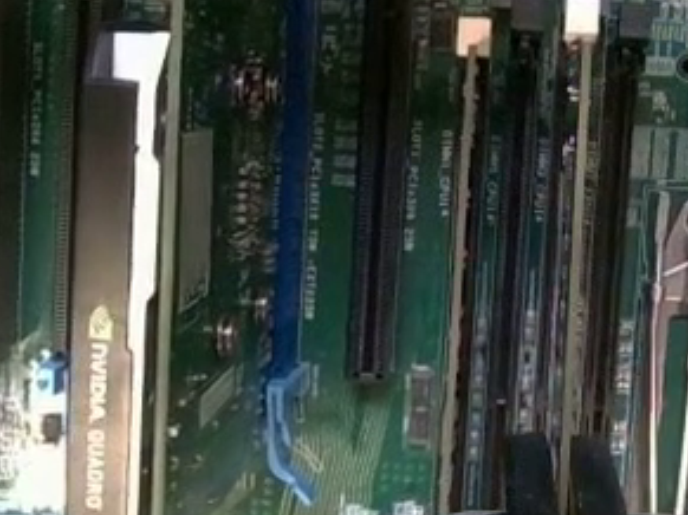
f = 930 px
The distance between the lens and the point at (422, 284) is 201 mm.
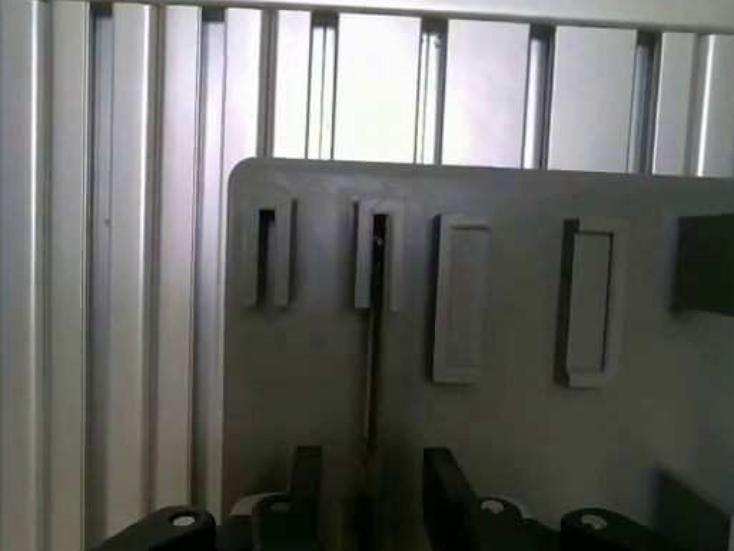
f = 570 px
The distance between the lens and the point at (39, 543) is 202 mm.
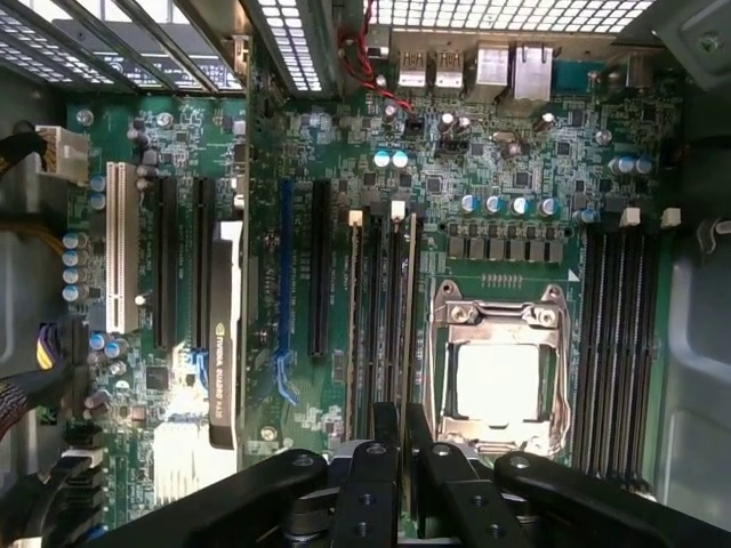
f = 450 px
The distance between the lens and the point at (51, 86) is 225 mm.
